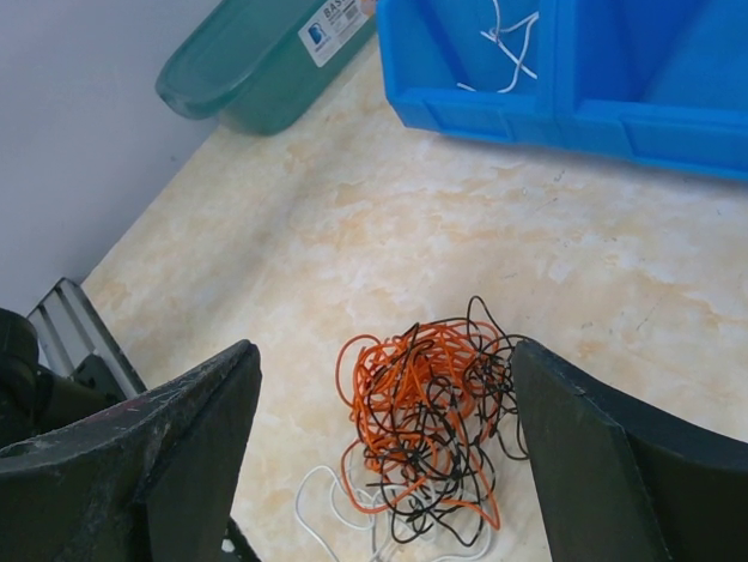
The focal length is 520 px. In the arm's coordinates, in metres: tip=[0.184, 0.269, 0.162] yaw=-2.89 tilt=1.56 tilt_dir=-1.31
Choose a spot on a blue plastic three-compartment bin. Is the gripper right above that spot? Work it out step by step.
Blue plastic three-compartment bin: at (731, 82)
Spot straight below the gripper: (541, 494)
Error right in the image ≈ 0.166 m
Error up in the image ≈ 0.220 m
Image right, in the arm's axes = (cos(yaw), sin(yaw)) = (cos(-2.89), sin(-2.89)) = (-0.969, -0.249)
Image up, in the arm's axes = (-sin(yaw), cos(yaw)) = (0.249, -0.969)
Move = error right * image right + error up * image up = 0.166 * (-0.969, -0.249) + 0.220 * (0.249, -0.969) = (-0.106, -0.255) m
Goal = tip + move = (0.184, 0.269) + (-0.106, -0.255) = (0.078, 0.014) m
Length of the move = sqrt((-0.106)^2 + (-0.255)^2) = 0.276 m
Lined up (within 0.02 m)? 0.276 >= 0.02, so no
